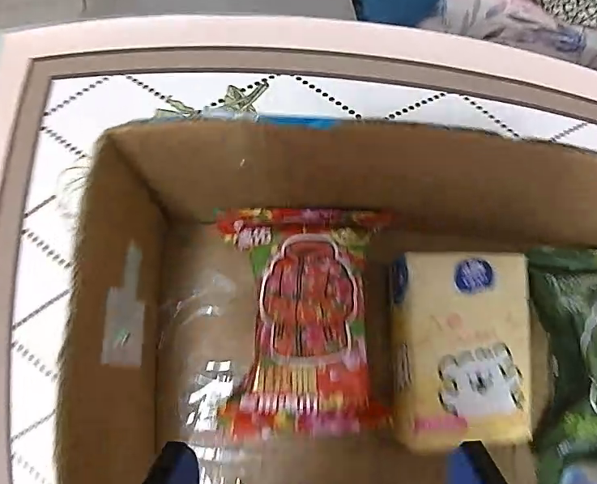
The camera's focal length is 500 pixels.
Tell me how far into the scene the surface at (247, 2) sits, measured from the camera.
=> approximately 25.1 in
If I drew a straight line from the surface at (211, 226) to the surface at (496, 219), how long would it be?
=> approximately 5.9 in
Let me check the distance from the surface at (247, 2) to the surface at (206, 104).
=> approximately 16.9 in
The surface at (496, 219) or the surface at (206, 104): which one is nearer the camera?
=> the surface at (496, 219)
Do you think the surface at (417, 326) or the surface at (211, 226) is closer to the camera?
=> the surface at (417, 326)
